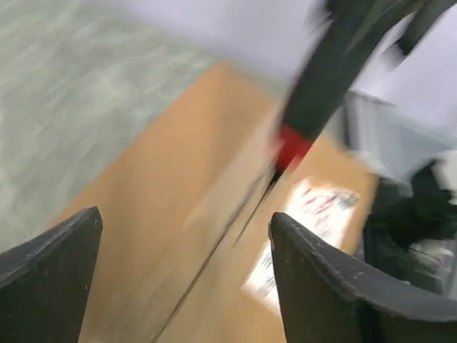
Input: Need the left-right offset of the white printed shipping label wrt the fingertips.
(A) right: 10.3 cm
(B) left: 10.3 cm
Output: A
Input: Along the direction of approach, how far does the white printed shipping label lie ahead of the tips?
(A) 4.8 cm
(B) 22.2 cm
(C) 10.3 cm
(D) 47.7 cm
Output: C
